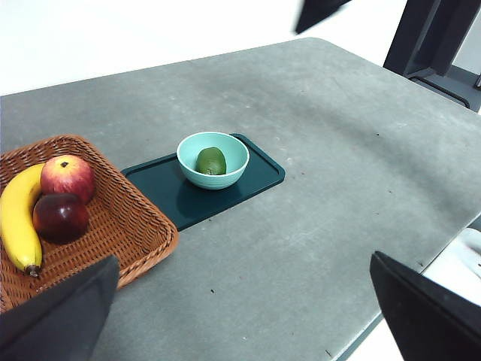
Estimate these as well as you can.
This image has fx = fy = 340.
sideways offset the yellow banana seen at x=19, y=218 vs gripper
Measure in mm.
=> 285mm left
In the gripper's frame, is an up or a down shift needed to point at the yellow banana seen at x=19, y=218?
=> down
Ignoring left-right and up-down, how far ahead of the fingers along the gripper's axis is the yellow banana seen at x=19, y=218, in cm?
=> 28cm
